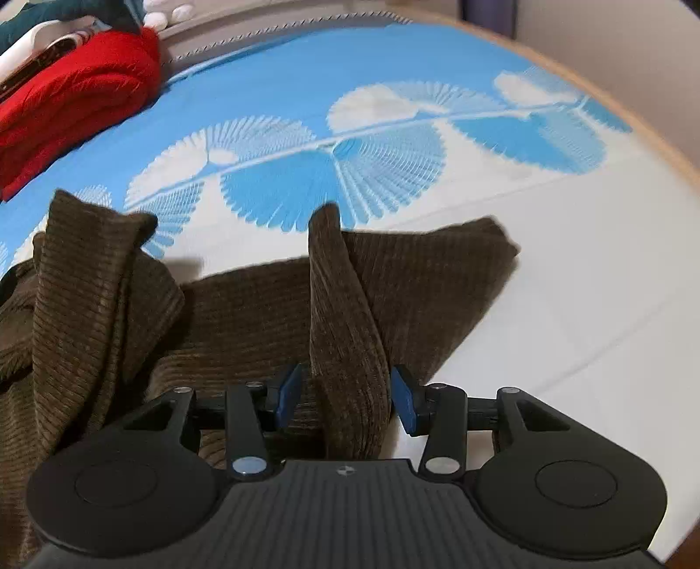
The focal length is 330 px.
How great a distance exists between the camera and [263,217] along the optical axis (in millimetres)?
357

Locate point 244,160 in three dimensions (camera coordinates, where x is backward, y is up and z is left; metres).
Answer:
(-0.431, 0.197, 0.154)

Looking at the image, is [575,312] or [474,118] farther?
[474,118]

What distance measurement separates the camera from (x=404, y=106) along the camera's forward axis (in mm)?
481

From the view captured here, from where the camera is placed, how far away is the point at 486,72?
545 mm

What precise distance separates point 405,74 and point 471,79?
139mm

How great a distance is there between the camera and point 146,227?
0.24 metres

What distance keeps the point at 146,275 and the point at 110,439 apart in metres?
0.21

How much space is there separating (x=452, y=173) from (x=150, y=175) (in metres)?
0.47

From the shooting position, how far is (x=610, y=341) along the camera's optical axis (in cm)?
23.1

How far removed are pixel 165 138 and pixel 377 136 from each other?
17.00 inches

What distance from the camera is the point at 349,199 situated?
35.8 cm

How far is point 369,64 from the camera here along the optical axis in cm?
61.9

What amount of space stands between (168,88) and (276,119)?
57.8cm

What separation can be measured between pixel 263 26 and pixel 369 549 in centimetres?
133.3

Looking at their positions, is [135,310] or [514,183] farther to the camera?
[514,183]

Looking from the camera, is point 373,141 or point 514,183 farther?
point 373,141

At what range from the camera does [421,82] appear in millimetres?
539

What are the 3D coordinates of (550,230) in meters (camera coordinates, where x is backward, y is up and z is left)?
(-0.309, 0.072, -0.222)

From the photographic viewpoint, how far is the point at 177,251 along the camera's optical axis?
1.126 ft

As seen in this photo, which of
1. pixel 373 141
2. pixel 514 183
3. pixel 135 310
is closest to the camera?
pixel 135 310

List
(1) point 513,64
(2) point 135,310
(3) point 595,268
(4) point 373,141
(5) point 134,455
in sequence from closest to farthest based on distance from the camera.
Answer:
(5) point 134,455, (2) point 135,310, (3) point 595,268, (4) point 373,141, (1) point 513,64

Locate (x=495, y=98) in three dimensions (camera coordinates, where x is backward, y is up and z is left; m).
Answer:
(-0.479, 0.362, -0.267)
